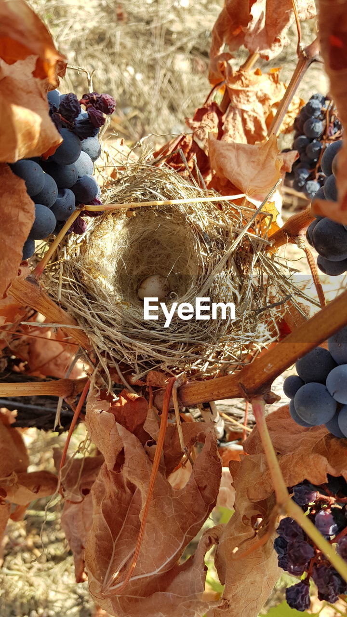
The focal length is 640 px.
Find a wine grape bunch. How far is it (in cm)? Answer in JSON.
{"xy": [65, 167], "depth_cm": 28.4}
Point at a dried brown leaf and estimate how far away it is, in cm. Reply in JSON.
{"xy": [78, 506], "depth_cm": 40.0}
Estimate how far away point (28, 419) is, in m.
0.405
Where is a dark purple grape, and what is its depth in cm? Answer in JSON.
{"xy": [315, 403], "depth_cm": 25.3}
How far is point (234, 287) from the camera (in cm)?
37.6
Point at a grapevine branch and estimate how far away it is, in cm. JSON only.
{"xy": [294, 85], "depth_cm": 35.4}
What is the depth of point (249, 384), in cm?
25.6
